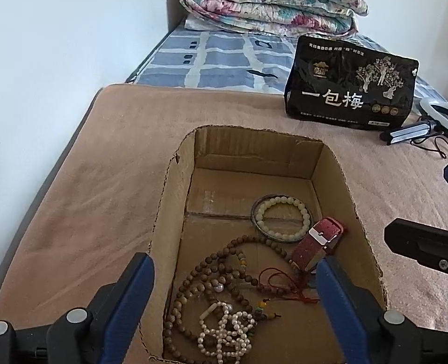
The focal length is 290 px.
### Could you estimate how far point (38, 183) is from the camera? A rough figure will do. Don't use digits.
Three hundred twenty-six millimetres.

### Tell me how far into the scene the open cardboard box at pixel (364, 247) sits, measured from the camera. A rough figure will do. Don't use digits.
Two hundred twenty-four millimetres.

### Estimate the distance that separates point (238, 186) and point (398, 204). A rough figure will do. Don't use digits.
Two hundred twenty-four millimetres.

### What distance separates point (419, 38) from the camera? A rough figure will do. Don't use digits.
One thousand three hundred thirty-eight millimetres.

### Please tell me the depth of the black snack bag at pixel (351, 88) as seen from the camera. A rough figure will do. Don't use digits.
Four hundred forty-one millimetres.

